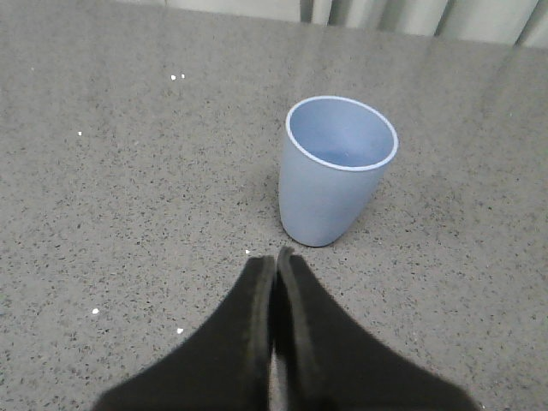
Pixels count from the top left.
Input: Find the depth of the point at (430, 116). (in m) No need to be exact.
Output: 0.50 meters
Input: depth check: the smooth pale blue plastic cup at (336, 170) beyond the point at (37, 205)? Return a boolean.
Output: false
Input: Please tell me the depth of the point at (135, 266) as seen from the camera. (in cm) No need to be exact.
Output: 31 centimeters
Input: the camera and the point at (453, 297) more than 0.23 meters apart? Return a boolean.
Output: true
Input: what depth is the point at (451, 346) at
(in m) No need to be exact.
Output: 0.30 meters
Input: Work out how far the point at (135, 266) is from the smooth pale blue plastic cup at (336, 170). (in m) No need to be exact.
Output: 0.16 meters
